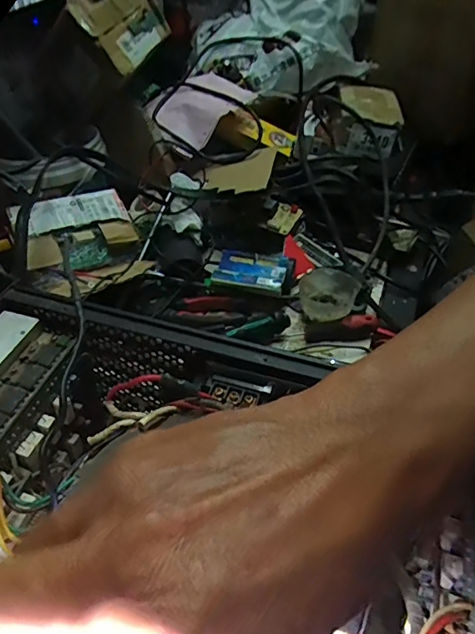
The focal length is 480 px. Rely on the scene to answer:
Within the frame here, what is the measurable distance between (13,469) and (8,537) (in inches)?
2.13

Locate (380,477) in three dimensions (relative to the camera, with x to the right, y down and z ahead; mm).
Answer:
(46, 52, 158)

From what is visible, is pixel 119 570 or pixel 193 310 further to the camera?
pixel 193 310

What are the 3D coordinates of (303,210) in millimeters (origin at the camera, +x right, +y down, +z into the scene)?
(86, -139, 656)

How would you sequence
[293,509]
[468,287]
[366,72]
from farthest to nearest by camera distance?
[366,72] → [468,287] → [293,509]

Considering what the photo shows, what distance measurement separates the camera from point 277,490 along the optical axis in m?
0.144

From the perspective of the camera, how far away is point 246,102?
703mm

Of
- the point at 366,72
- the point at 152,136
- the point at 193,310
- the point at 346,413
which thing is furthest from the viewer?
the point at 366,72

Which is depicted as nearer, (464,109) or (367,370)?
(367,370)

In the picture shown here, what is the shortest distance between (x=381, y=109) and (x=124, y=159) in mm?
357

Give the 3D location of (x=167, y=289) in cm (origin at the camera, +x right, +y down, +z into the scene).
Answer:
(-8.5, -3.2, 58.1)

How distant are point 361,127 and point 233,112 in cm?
16.9

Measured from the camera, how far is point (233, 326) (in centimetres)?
53.5

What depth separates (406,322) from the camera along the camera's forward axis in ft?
2.022

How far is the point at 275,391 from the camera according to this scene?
0.335m

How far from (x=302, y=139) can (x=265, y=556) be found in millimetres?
626

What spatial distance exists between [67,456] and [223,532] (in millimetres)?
263

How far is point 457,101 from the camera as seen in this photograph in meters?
0.753

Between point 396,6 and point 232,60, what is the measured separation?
263 millimetres

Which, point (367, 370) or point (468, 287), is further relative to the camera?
point (468, 287)

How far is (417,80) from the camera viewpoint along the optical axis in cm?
82.3

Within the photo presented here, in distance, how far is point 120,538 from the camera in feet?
0.409

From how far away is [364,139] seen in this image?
66.1 centimetres
